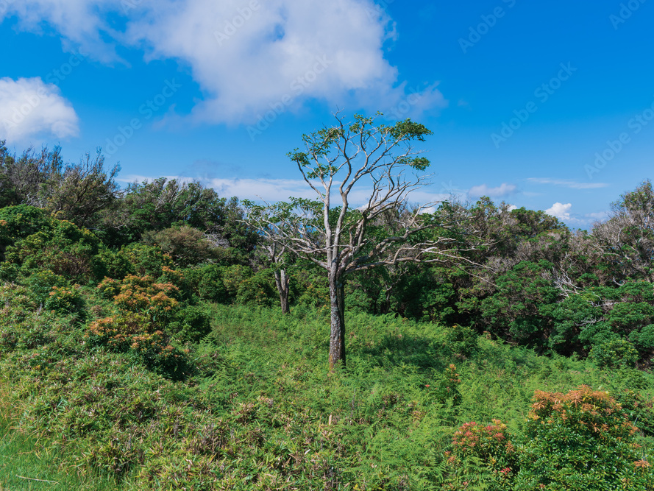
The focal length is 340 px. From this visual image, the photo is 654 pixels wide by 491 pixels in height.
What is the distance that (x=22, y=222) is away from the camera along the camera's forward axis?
1683 cm

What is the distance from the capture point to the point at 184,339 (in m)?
11.9

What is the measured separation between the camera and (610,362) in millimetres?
13106

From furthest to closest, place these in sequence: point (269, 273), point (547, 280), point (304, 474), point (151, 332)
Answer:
point (269, 273) → point (547, 280) → point (151, 332) → point (304, 474)

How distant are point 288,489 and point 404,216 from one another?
21.0m

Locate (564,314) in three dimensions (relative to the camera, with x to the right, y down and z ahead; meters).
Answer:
(11.33, 3.30, 15.89)

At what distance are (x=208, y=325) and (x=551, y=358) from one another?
15.7 m

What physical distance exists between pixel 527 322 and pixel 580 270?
16.6ft

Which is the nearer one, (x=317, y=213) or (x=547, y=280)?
(x=317, y=213)

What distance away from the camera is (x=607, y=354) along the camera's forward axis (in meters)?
13.1

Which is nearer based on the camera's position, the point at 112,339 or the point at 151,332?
the point at 112,339

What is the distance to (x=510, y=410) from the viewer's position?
8.24 metres

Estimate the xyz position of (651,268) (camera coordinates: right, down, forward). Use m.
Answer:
(16.40, 1.16, 16.79)

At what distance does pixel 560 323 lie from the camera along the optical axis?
16.5 m

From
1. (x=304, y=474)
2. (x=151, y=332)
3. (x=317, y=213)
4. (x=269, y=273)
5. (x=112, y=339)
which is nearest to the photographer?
(x=304, y=474)

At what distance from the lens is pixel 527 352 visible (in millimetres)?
15578

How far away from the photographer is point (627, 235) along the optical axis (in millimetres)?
18041

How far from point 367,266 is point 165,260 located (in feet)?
54.4

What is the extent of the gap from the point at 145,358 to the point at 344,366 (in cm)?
608

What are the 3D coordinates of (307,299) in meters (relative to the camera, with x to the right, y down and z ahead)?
(-1.27, 3.66, 22.64)

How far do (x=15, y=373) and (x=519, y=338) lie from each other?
20.7 m

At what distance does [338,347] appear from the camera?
11.6m

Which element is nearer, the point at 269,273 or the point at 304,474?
the point at 304,474
